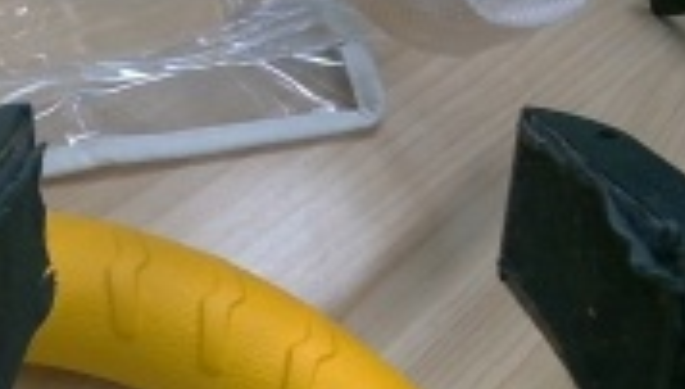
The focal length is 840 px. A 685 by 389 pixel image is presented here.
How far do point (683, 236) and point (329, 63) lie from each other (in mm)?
263

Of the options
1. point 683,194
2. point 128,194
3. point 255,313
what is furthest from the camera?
point 128,194

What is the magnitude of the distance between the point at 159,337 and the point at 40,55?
136 millimetres

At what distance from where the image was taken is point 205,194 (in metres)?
0.282

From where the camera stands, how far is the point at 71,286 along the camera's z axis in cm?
20.6

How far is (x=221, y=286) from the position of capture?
217 millimetres

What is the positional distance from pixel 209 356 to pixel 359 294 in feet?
0.260

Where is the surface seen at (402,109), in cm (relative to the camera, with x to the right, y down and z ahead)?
(2.2, -3.3, 33.6)

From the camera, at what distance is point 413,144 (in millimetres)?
326

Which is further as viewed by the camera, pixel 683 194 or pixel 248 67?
pixel 248 67

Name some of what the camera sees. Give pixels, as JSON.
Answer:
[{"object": "yellow ring", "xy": [255, 344]}]

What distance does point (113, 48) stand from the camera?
1.003 feet

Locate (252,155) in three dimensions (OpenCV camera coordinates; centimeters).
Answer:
(-3.3, -1.4, 29.8)

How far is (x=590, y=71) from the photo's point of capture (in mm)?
388

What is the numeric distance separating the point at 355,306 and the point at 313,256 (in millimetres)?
22

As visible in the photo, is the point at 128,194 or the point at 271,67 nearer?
the point at 128,194

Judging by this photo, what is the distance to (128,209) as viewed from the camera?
269mm

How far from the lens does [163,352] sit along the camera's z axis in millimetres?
210
